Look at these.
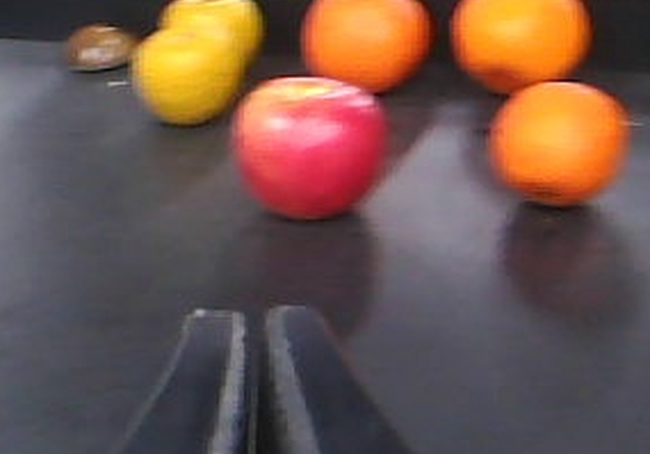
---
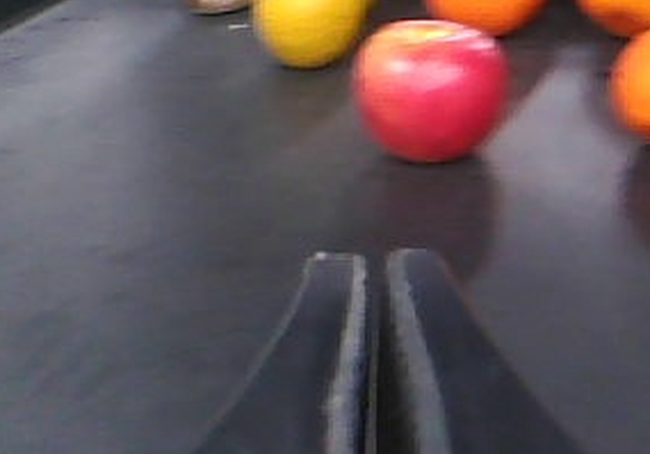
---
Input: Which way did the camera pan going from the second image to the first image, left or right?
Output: right
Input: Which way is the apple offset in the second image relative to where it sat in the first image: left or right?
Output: right
